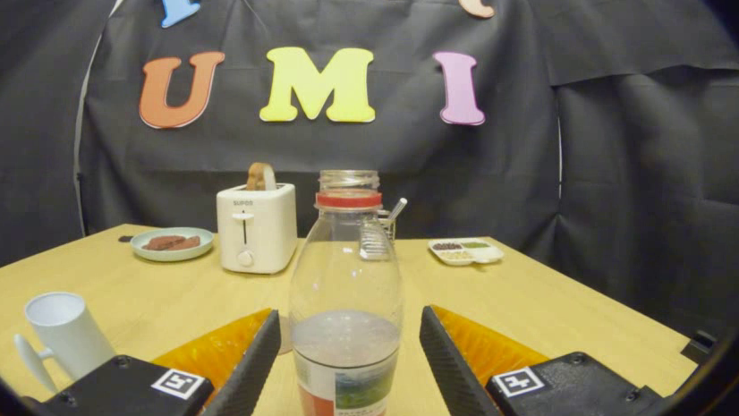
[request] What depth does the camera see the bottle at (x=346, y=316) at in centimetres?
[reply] 13.0
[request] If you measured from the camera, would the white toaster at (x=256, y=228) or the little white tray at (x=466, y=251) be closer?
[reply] white toaster
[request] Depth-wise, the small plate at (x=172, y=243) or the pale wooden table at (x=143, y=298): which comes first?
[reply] pale wooden table
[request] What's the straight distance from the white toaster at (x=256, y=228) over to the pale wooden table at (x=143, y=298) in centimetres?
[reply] 22.5
